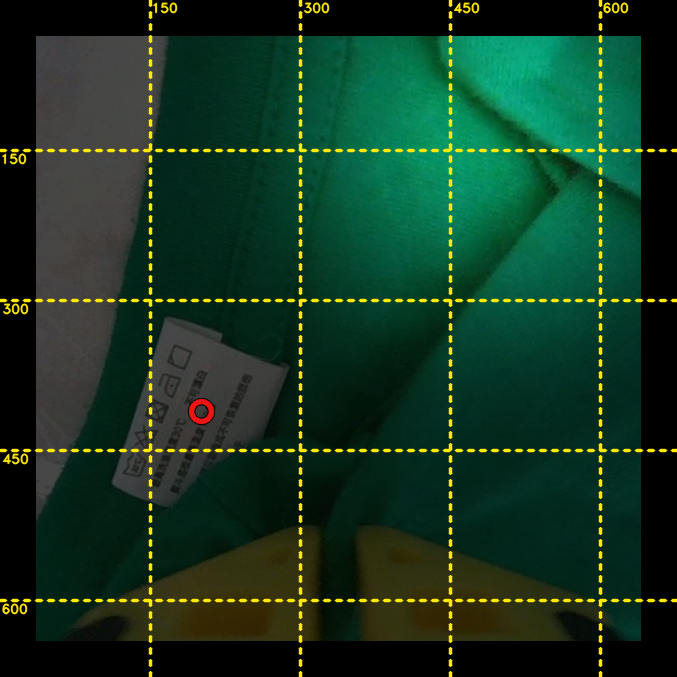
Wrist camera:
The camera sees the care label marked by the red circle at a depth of 9.1 cm.
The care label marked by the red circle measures 1.9 cm across.
